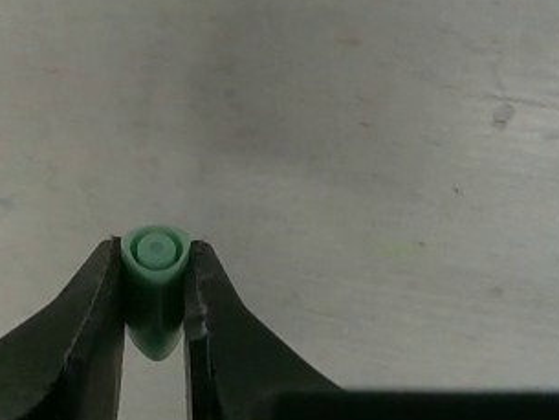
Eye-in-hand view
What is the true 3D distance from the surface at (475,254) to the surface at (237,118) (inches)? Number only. 2.8
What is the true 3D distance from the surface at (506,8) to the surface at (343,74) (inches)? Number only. 1.5
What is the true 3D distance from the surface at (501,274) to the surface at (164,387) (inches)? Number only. 4.3
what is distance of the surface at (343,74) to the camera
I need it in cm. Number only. 17.8
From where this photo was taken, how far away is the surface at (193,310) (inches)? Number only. 4.2
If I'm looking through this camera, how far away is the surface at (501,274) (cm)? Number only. 19.8
